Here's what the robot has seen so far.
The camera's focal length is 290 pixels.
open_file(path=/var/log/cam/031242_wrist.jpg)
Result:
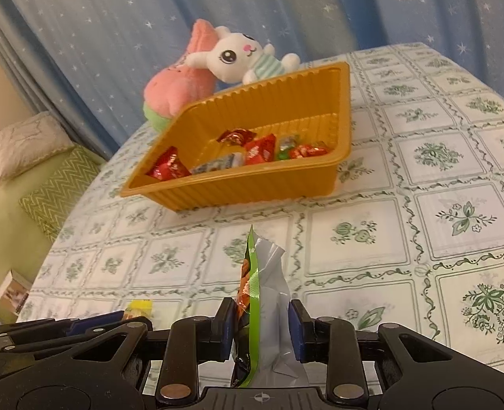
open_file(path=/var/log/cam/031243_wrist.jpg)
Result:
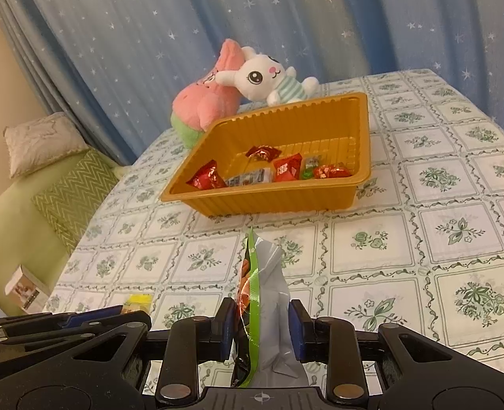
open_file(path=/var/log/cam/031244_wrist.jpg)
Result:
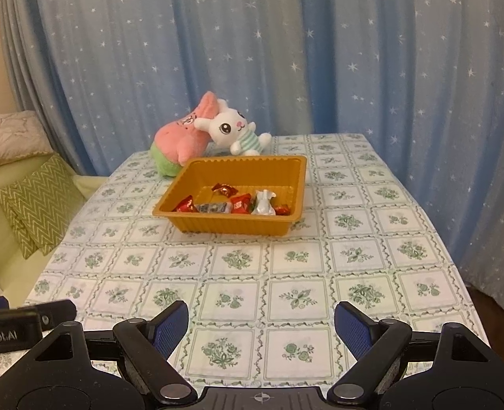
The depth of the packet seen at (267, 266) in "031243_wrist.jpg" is 136 millimetres.
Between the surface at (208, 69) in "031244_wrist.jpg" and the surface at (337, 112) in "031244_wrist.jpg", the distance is 458 millimetres.
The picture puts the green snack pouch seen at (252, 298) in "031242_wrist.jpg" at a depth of 124 millimetres.
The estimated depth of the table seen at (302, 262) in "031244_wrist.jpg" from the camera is 460 millimetres.
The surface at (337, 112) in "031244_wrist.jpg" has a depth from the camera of 923 millimetres.
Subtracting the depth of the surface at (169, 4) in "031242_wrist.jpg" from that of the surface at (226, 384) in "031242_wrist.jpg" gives -567 millimetres.
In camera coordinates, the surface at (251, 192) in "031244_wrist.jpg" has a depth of 648 millimetres.
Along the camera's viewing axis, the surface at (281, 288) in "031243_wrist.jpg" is 136 millimetres out.
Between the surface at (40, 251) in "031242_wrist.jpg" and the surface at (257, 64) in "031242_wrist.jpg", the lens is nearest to the surface at (257, 64) in "031242_wrist.jpg".
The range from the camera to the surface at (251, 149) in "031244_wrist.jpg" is 751 millimetres.
